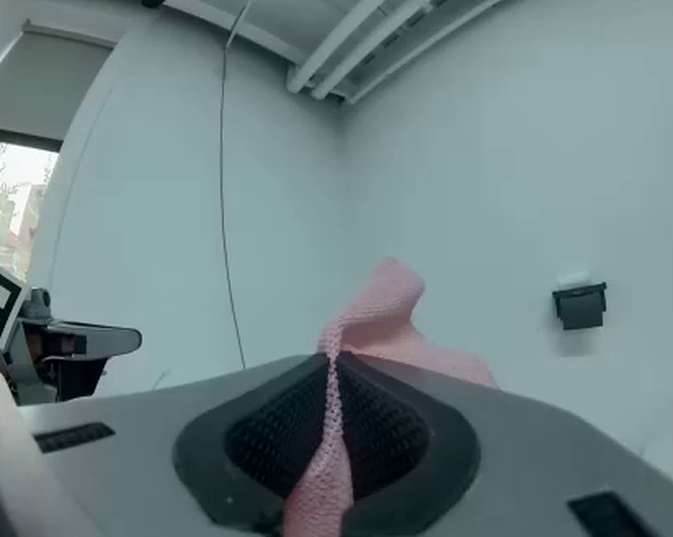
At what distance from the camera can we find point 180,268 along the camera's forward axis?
2.935 ft

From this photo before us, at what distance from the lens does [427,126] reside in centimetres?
112.1

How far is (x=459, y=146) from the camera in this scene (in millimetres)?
998

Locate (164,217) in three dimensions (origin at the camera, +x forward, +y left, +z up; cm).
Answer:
(86.4, 69.9, 18.7)

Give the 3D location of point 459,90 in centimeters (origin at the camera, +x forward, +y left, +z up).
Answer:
(96.5, -62.9, 86.9)

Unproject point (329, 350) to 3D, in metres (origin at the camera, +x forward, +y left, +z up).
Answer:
(0.111, 0.003, -0.037)

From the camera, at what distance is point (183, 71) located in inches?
35.75

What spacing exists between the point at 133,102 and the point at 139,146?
0.790ft

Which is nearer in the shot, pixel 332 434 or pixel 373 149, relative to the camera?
pixel 332 434

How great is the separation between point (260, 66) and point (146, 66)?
723 mm

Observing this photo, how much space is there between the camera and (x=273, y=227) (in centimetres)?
119.8

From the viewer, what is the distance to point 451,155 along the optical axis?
1032 mm

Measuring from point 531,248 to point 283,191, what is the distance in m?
1.18

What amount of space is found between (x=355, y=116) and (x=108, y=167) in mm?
1509

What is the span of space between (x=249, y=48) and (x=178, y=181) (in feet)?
3.64

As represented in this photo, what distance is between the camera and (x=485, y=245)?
36.70 inches

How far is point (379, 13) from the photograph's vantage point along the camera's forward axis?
105.3cm

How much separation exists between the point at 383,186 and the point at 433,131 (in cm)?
41.5

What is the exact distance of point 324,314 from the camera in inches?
52.68

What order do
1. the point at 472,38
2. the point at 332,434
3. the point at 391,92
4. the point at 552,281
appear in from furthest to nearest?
the point at 391,92
the point at 472,38
the point at 552,281
the point at 332,434

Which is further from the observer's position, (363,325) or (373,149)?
(373,149)

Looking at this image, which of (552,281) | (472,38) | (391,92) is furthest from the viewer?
(391,92)
